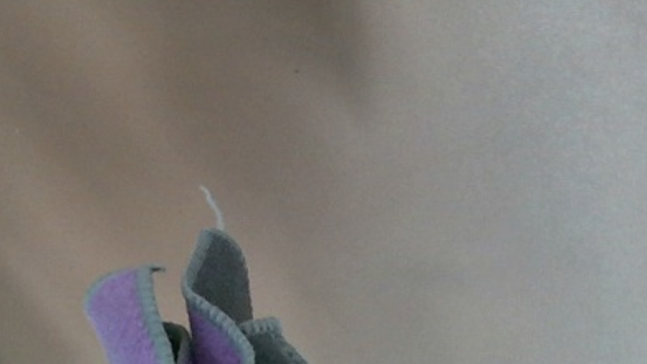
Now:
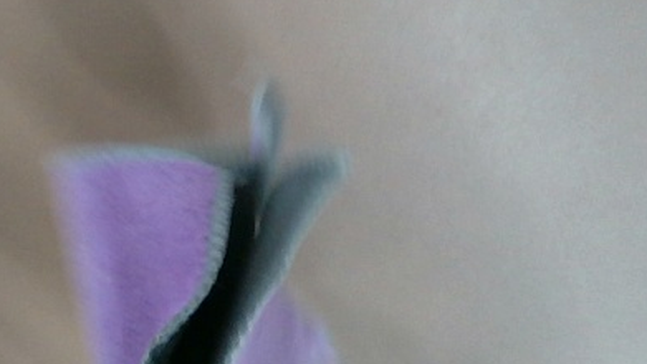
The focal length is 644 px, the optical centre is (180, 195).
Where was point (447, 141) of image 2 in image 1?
[585, 118]
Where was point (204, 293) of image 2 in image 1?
moved
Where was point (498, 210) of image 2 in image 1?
[620, 218]
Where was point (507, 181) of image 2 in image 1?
[644, 184]
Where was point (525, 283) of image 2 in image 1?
[622, 311]
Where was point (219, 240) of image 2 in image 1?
moved
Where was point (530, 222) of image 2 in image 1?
out of view
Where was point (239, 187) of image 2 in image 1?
moved
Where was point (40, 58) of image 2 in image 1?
out of view
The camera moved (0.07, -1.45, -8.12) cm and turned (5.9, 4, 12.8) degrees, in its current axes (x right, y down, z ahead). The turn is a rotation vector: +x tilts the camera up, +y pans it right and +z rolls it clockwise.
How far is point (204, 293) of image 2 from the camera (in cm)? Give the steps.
In image 1: it moved, so can't triangulate
Depth: about 16.8 cm
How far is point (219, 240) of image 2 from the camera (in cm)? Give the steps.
In image 1: it moved, so can't triangulate
Depth: about 17.6 cm
